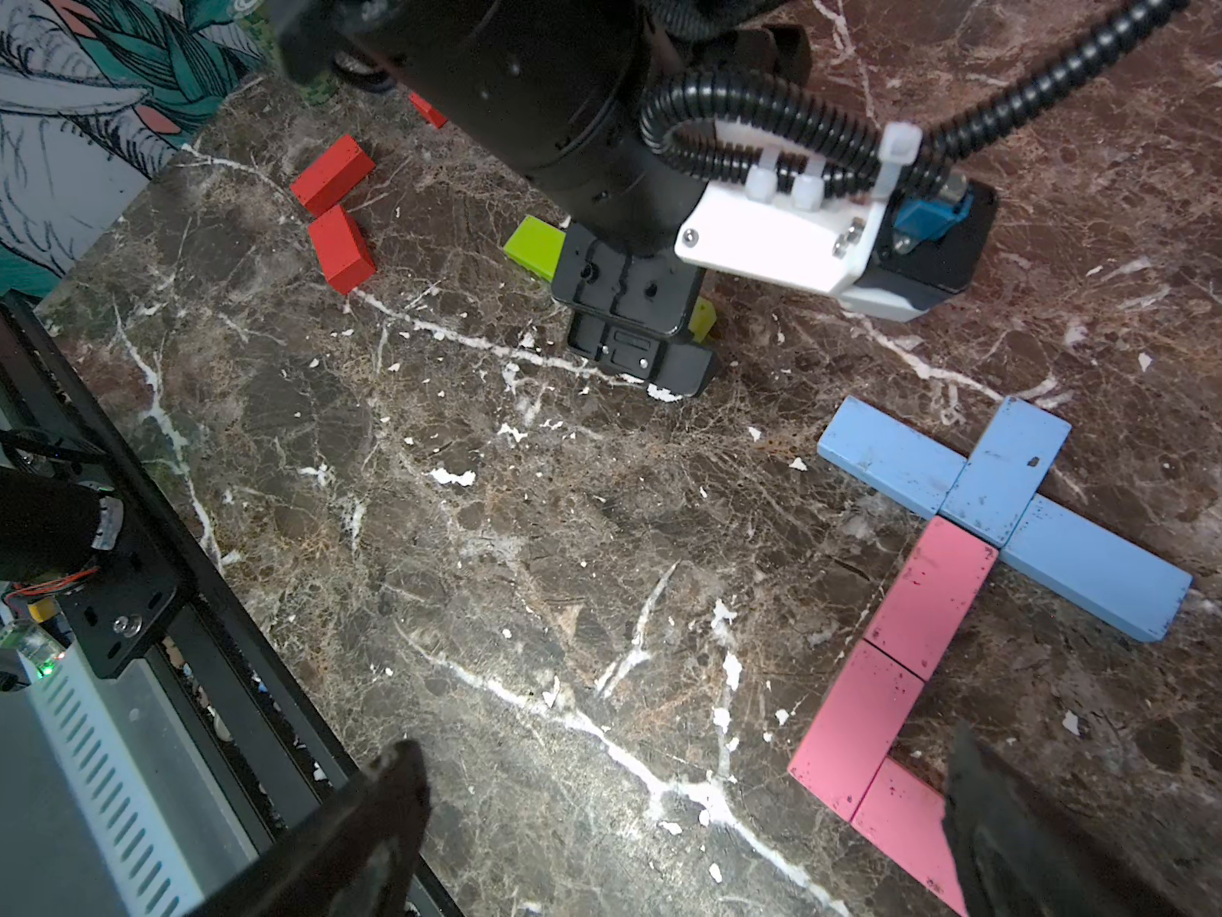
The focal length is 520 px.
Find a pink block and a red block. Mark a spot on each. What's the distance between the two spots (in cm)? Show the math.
Pink block: at (930, 597), depth ≈ 21.9 cm
Red block: at (345, 163), depth ≈ 39.5 cm
Difference in the image plane ≈ 45.3 cm
Depth difference = 39.5 - 21.9 = 17.6 cm
Straight-line distance = √(difference in the image plane² + depth difference²) = √(45.3² + 17.6²) = 48.6 cm
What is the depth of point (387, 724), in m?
0.27
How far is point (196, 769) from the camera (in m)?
0.29
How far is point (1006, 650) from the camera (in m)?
0.22
